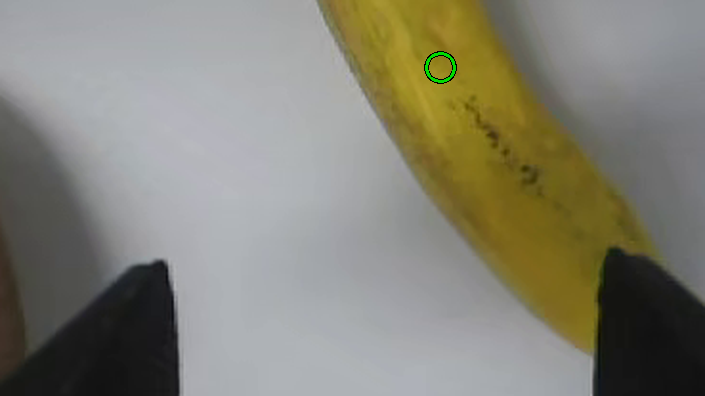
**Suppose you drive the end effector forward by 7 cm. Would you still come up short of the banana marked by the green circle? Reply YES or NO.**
YES

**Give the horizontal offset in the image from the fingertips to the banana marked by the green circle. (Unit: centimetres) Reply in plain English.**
Looks like 1.4 cm right.

